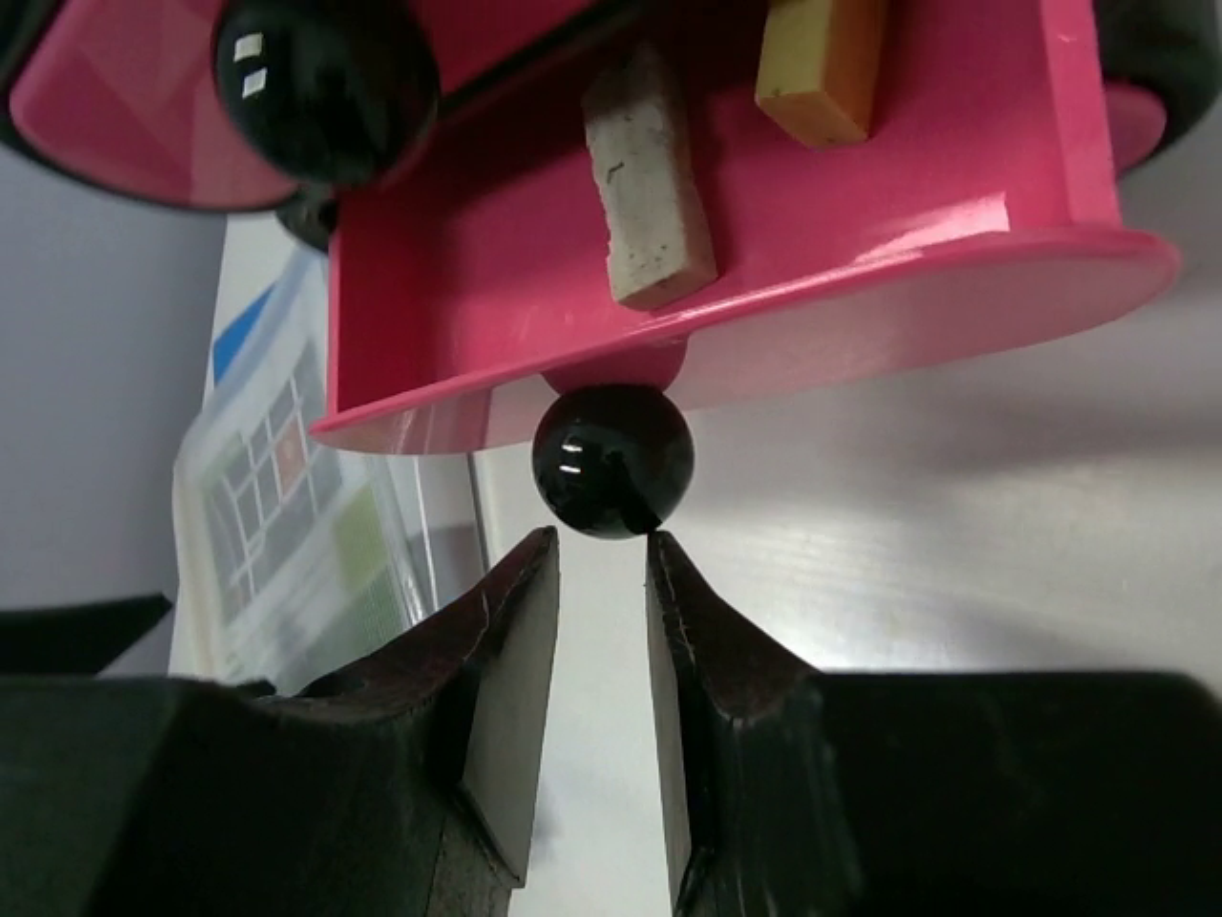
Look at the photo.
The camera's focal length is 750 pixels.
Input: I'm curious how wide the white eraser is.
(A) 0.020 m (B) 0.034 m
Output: A
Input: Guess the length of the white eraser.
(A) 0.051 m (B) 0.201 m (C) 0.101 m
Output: A
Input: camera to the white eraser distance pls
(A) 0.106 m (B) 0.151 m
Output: B
